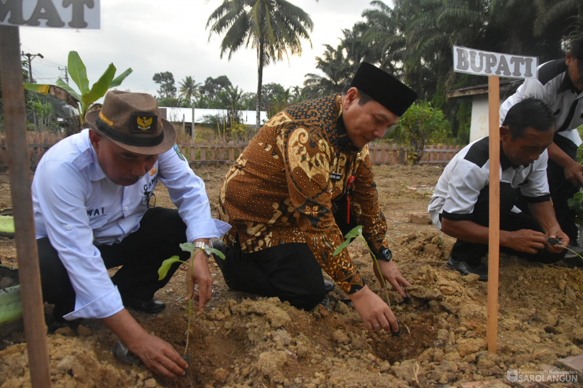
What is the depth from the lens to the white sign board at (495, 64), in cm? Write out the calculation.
Opposite edges: (453, 58), (536, 70)
Real size parallel to the image plane ≈ 35.2 cm
Apparent size = √((536 − 453)² + (70 − 58)²) = 84 px
Focal length ≈ 400 px
Depth = focal length × real size / apparent size = 400 × 35.2 / 84 = 167.6 cm
